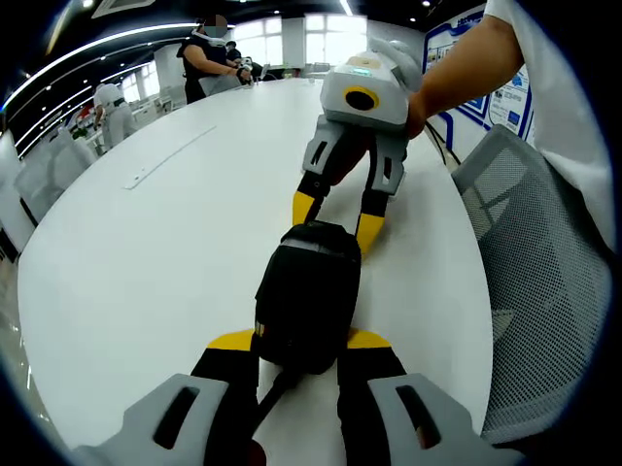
Query: Looking at this photo, is point (151, 205) farther from the camera than point (403, 240)? Write 1 for yes and 0 for no.
Result: 1
Query: I wonder if point (163, 315) is further away from the camera than point (274, 155). Write 1 for yes and 0 for no.
Result: 0
Query: In terms of distance to the camera, which is greater: point (421, 153) or point (239, 127)? Use a full sentence.
Result: Ranking point (421, 153) and point (239, 127) by depth, the farther comes out as point (239, 127).
Query: how far is point (151, 205) from point (274, 155) in real life
Round it. Use a full sentence.
Result: The 3D distance between point (274, 155) and point (151, 205) comes to 0.22 m.
Query: How far away does point (257, 237) sit from the point where this was shot? Round it. Use a full sentence.
Result: From where the picture was taken, point (257, 237) is about 0.21 m away.
Query: If you measured straight from point (163, 315) to point (257, 237) with a ruler, what would you get? Round it. Use a full sentence.
Result: The straight-line distance between point (163, 315) and point (257, 237) is 0.12 m.
